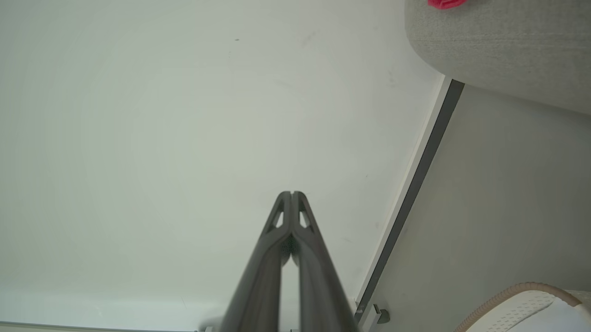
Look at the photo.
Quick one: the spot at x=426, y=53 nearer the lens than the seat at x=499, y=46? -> No.
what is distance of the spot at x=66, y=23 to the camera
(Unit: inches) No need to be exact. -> Around 19 inches.
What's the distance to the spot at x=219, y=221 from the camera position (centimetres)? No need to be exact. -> 77 centimetres or so.
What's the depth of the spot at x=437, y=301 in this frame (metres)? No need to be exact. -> Looks like 0.64 metres.
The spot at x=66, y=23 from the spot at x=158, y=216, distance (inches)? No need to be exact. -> Looks like 22 inches.
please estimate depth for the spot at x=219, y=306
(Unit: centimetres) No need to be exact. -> I'd estimate 101 centimetres.
